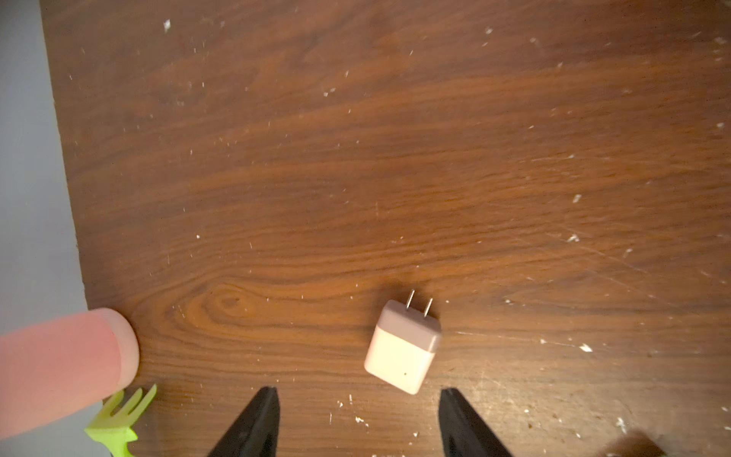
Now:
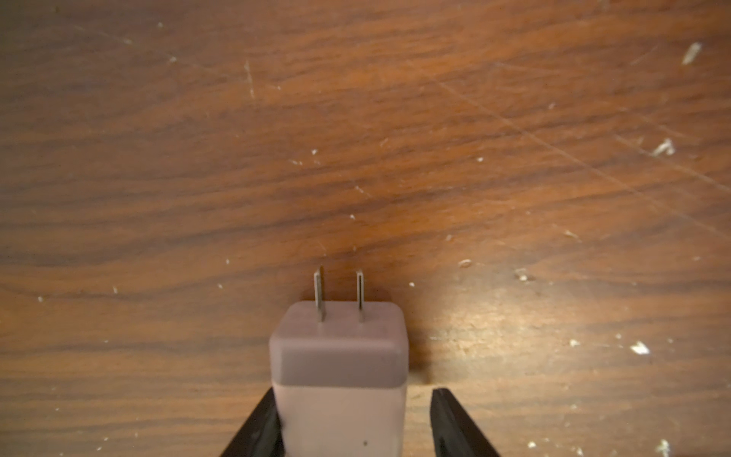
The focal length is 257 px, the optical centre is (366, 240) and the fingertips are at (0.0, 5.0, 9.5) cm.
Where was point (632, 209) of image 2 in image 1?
[562, 267]
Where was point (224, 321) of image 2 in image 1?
[350, 316]
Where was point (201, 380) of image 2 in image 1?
[333, 348]
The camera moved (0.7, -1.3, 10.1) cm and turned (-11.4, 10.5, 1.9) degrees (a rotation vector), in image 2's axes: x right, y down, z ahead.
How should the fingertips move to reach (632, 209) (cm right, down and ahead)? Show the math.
Match in image 1: (562, 267)
Lens distortion: small
Without the rotation = (562, 267) rotated by (11.4, -10.5, -1.9) degrees = (496, 210)
Parallax in x = 496 − 632 = -136 px
Pixels from centre = 496 − 366 = 130 px
Depth = (focal length × move right − pixels from centre × move ahead) ÷ parallax = (257 × 0.7 − 130 × 10.1) ÷ (-136) = (179.9 − 1313) ÷ (-136) = -1133.1 ÷ (-136) = 8.3 cm
Right of the camera = (x − centre x) × depth ÷ focal length = (632 − 366) × 8.3 ÷ 257 = 8.6 cm
Down from the camera = (y − centre y) × depth ÷ focal length = (209 − 240) × 8.3 ÷ 257 = -1.0 cm
Offset = (right, down, depth) − fingertips = (8.6, -1.0, 8.3) − (0.0, 5.0, 9.5) = (8.6, -6.0, -1.2) cm
Is that point where the fingertips would close? no
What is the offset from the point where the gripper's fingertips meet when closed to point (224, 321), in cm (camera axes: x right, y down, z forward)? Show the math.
Match in image 1: (350, 316)
Lens distortion: small
Without the rotation = (350, 316) rotated by (11.4, -10.5, -1.9) degrees = (305, 265)
Parallax in x = 305 − 224 = 81 px
Pixels from centre = 305 − 366 = -61 px
Depth = (focal length × move right − pixels from centre × move ahead) ÷ parallax = (257 × 0.7 − (-61) × 10.1) ÷ 81 = (179.9 − (-616.1)) ÷ 81 = 796 ÷ 81 = 9.8 cm
Right of the camera ≈ -5.4 cm
Down from the camera ≈ 2.9 cm
Offset = (right, down, depth) − fingertips = (-5.4, 2.9, 9.8) − (0.0, 5.0, 9.5) = (-5.4, -2.1, 0.3) cm
Is that point where the fingertips would close? no
